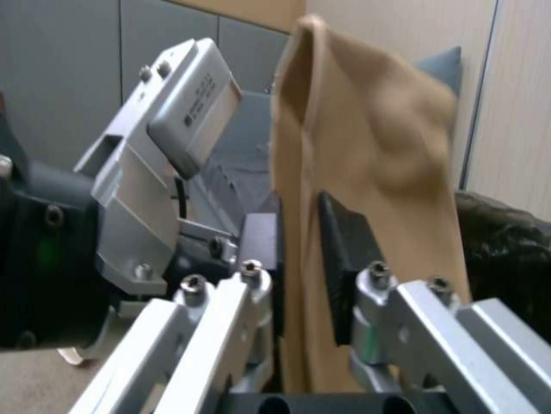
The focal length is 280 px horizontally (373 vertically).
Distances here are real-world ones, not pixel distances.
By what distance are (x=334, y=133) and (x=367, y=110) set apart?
2.7 cm

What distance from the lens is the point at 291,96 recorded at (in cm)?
15.6

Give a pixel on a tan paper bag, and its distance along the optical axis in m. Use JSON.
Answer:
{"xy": [367, 167], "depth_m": 0.168}

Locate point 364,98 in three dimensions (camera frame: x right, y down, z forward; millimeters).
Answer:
(52, -50, 169)

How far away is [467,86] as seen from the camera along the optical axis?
919mm

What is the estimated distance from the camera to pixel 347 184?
0.161 m

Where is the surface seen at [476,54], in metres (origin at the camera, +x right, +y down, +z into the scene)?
(0.664, -0.384, 0.935)

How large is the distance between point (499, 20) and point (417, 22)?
0.312m

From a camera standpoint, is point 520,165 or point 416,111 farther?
point 520,165

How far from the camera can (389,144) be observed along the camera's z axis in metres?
0.171

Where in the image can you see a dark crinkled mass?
[505, 246]

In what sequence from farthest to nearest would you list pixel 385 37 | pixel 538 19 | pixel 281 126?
pixel 385 37, pixel 538 19, pixel 281 126

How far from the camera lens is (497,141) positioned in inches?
34.92

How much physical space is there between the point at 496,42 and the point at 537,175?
33.3cm

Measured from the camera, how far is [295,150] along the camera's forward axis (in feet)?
0.499

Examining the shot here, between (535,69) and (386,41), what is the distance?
1.998ft

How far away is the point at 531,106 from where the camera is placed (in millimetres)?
806

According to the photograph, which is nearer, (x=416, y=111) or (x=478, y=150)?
(x=416, y=111)

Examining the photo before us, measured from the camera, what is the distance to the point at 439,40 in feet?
3.444
